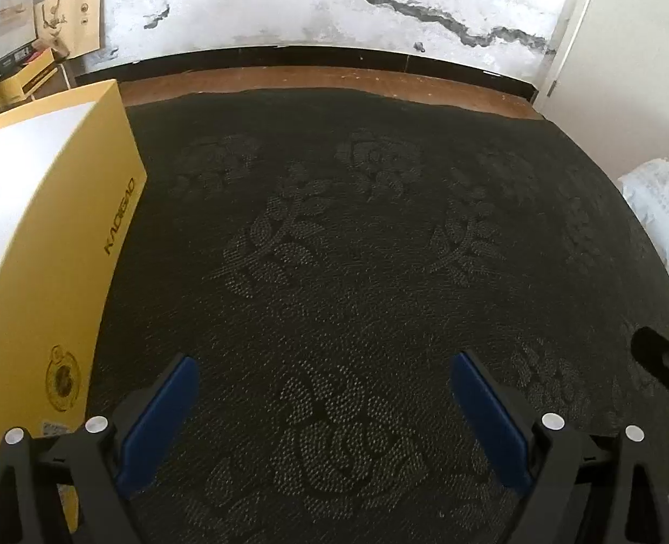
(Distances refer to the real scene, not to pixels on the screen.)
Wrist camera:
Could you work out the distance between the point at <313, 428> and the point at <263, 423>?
Straight line: 0.030 metres.

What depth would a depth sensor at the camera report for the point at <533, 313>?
Close to 0.241 metres.

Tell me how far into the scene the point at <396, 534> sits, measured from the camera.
Approximately 0.150 metres.

